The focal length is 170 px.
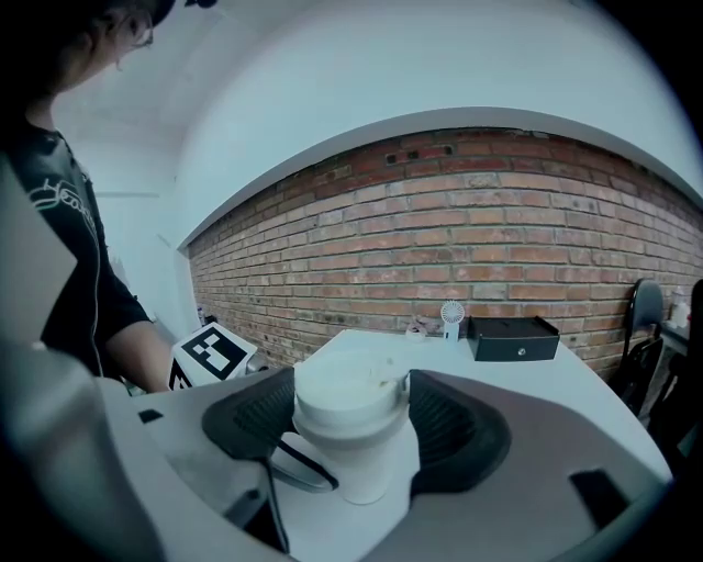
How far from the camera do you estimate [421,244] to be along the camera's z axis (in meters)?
0.496

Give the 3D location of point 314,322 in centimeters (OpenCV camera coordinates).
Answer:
(-16.7, 16.5, 73.5)

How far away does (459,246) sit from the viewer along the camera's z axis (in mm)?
446

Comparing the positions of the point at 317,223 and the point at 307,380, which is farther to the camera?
the point at 317,223

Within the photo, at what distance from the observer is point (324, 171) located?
0.590m

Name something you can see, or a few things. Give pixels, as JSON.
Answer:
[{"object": "lid", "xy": [347, 384]}]

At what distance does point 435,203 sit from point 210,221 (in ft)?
4.429

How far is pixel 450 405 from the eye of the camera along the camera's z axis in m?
0.054

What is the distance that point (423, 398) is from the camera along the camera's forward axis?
0.237ft

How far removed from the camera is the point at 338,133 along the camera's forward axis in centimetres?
39.8

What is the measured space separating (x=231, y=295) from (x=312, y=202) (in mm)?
932

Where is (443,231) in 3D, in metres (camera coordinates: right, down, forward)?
(0.283, -0.170, 0.460)

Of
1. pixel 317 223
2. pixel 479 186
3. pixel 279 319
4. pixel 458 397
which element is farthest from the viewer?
pixel 279 319

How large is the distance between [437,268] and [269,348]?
1009 millimetres

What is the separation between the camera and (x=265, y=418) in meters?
0.060

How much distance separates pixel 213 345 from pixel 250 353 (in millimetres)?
41

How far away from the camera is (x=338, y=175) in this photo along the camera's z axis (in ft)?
1.865

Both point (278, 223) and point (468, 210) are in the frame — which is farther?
point (278, 223)
